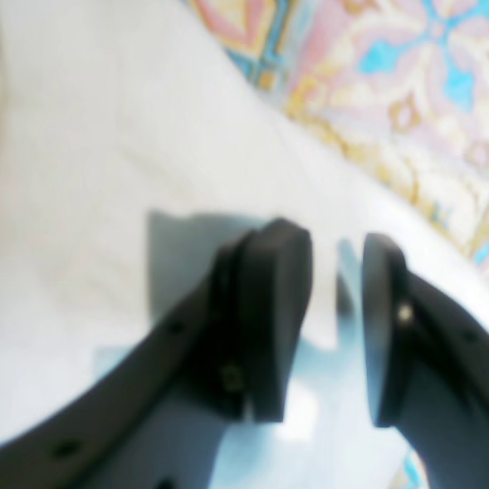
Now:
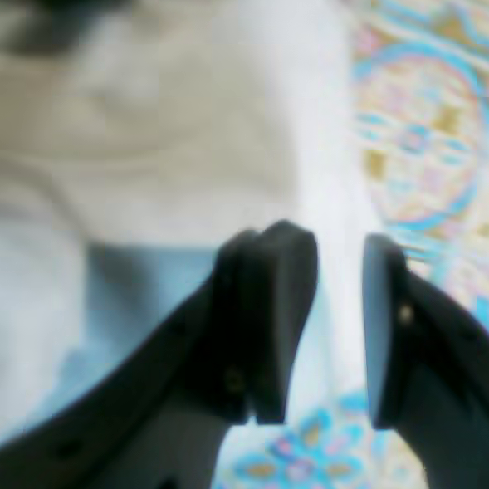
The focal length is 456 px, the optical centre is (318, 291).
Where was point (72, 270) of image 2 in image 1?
hidden
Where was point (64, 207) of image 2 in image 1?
hidden
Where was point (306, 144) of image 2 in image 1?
hidden
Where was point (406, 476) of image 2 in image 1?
out of view
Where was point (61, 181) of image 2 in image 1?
hidden
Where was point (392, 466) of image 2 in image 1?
out of view
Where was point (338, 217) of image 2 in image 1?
hidden
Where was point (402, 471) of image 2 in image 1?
out of view
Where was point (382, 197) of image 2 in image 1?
out of view
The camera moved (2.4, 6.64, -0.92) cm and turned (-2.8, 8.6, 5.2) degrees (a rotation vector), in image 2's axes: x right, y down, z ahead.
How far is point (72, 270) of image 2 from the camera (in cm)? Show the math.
Same point in image 1: hidden, so can't triangulate
Estimated depth ≈ 18.8 cm
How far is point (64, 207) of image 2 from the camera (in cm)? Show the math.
Same point in image 1: hidden, so can't triangulate
Estimated depth ≈ 18.1 cm
